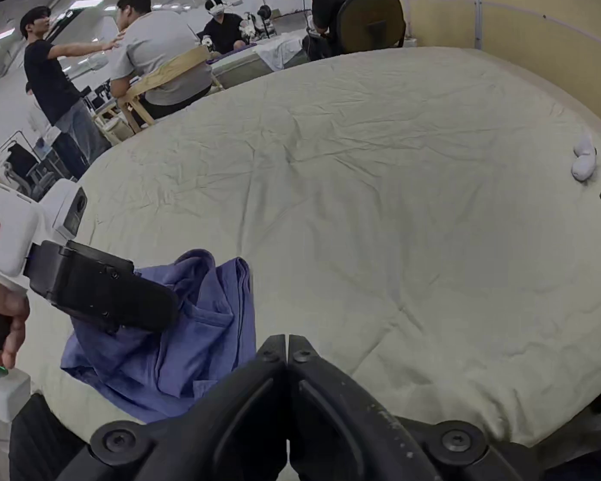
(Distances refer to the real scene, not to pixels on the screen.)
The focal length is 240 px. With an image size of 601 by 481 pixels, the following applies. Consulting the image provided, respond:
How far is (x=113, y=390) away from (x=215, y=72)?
204.8 cm

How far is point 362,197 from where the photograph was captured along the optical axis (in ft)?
0.977

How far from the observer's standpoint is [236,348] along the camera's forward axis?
0.213m

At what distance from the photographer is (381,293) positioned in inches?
8.62

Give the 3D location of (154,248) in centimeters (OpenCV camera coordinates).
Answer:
(-23.5, 1.5, 34.9)

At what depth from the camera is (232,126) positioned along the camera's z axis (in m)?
0.558

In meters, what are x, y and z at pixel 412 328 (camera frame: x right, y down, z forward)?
(0.098, 0.077, 0.191)

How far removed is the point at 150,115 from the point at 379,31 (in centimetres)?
133.2

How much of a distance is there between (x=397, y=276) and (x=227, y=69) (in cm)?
199.9

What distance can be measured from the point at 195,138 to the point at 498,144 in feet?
2.257

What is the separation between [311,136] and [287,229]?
219 mm

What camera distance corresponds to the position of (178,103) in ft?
3.358

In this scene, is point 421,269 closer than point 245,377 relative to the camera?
No

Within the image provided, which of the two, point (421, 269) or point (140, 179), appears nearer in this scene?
point (421, 269)

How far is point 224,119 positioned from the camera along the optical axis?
0.611 meters

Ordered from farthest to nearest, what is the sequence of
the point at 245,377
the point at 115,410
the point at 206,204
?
the point at 206,204, the point at 115,410, the point at 245,377

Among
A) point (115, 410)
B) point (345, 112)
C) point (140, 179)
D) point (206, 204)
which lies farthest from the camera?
point (140, 179)

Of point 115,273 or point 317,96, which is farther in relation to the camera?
point 317,96

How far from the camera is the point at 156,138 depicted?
724 millimetres

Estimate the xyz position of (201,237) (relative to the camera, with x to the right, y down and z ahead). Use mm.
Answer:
(-142, -4, 334)

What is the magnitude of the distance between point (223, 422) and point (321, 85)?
2.365 feet

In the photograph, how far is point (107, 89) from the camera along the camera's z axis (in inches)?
154.34

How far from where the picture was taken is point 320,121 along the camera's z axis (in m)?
0.450
